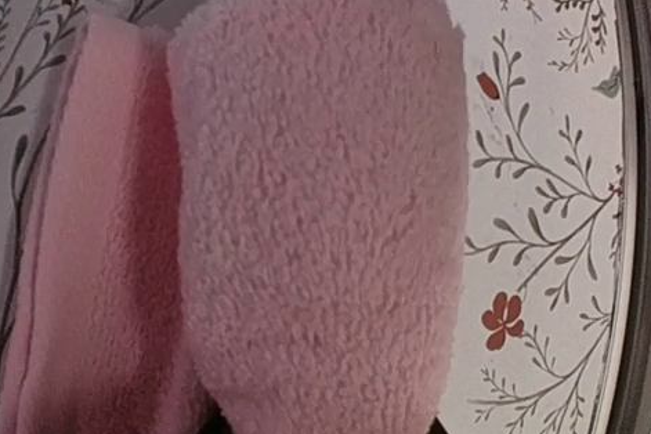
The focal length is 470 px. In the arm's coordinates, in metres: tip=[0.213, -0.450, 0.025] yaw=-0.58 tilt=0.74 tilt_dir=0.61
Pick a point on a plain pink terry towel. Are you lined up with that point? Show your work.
Plain pink terry towel: pixel (105, 402)
Where the gripper would land if lowered vertically: (322, 406)
Gap right in the image ≈ -0.048 m
Gap up in the image ≈ -0.003 m
Image right, in the arm's axes = (cos(yaw), sin(yaw)) = (cos(-0.58), sin(-0.58)) = (0.836, -0.548)
Image up, in the arm's axes = (-sin(yaw), cos(yaw)) = (0.548, 0.836)
Move = gap right · image right + gap up · image up = -0.048 · (0.836, -0.548) + (-0.003) · (0.548, 0.836) = (-0.042, 0.024) m
New position = tip + move = (0.213, -0.450) + (-0.042, 0.024) = (0.171, -0.426) m
Length of the move = √((-0.042)² + 0.024²) = 0.048 m
Lined up (within 0.02 m)? 0.048 ≥ 0.02, so no
